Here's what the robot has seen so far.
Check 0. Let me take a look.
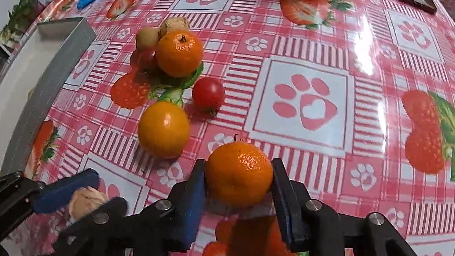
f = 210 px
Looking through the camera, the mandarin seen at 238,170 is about 3.7 inches away.
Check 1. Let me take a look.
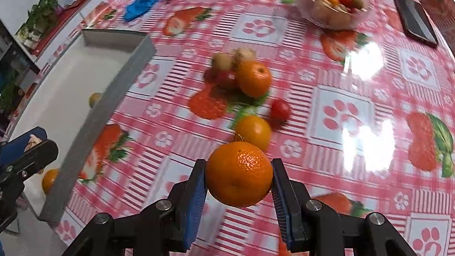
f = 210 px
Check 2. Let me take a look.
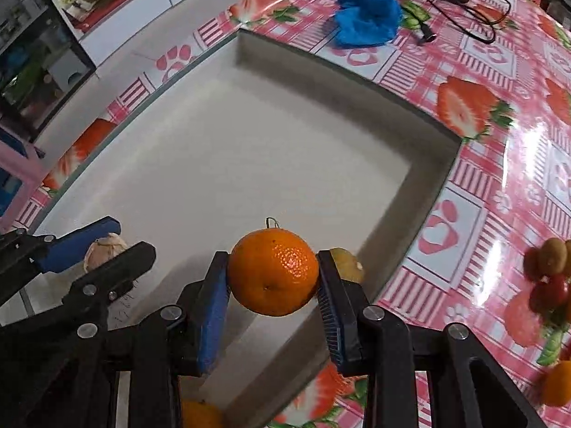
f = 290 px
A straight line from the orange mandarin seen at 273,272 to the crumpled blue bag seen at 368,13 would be 11.5 inches long.
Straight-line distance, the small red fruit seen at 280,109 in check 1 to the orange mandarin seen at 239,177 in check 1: 4.5 inches.
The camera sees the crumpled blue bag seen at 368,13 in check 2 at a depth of 10.2 inches.
